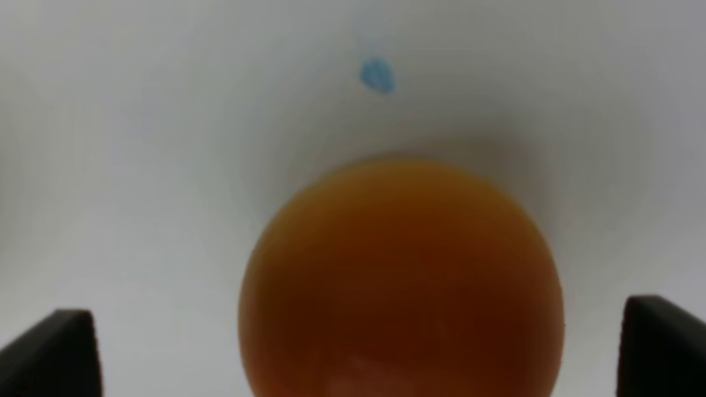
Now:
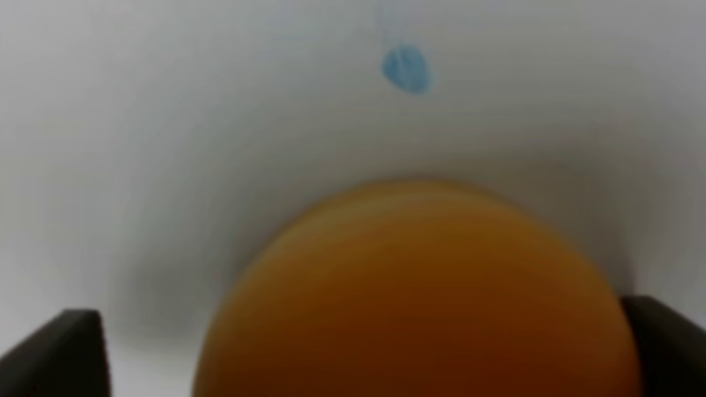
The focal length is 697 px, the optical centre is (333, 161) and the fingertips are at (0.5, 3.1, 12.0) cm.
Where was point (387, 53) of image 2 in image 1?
[364, 66]
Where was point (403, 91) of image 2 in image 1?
[377, 93]
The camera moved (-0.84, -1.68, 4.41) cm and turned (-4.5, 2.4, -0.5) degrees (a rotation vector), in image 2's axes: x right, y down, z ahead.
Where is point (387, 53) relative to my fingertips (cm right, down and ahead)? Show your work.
In image 1: (364, 66)
Lens distortion: small
With the camera's turn undone = (364, 66) rotated by (4.5, -2.4, 0.5) degrees = (336, 10)
Shift in x = 336 - 387 = -51 px
Pixels from centre = 336 - 333 = 3 px
Depth = (focal length * move right - pixels from centre * move ahead) / shift = (697 * (-0.84) - 3 * 4.41) / (-51) = (-585.48 - 13.23) / (-51) = -598.71 / (-51) = 11.7 cm
Right of the camera = (x - centre x) * depth / focal length = (387 - 333) * 11.7 / 697 = 0.9 cm
Down from the camera = (y - centre y) * depth / focal length = (53 - 161) * 11.7 / 697 = -1.8 cm
Offset = (right, down, depth) - fingertips = (0.9, -1.8, 11.7) - (0.5, 3.1, 12.0) = (0.4, -4.9, -0.3) cm
Would closing now pinch that exact spot? no
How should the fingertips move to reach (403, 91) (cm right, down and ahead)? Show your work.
In image 1: (377, 93)
Lens distortion: small
With the camera's turn undone = (377, 93) rotated by (4.5, -2.4, 0.5) degrees = (349, 38)
Shift in x = 349 - 403 = -54 px
Pixels from centre = 349 - 333 = 16 px
Depth = (focal length * move right - pixels from centre * move ahead) / shift = (697 * (-0.84) - 16 * 4.41) / (-54) = (-585.48 - 70.56) / (-54) = -656.04 / (-54) = 12.1 cm
Right of the camera = (x - centre x) * depth / focal length = (403 - 333) * 12.1 / 697 = 1.2 cm
Down from the camera = (y - centre y) * depth / focal length = (91 - 161) * 12.1 / 697 = -1.2 cm
Offset = (right, down, depth) - fingertips = (1.2, -1.2, 12.1) - (0.5, 3.1, 12.0) = (0.7, -4.3, 0.1) cm
Would closing now pinch that exact spot? no
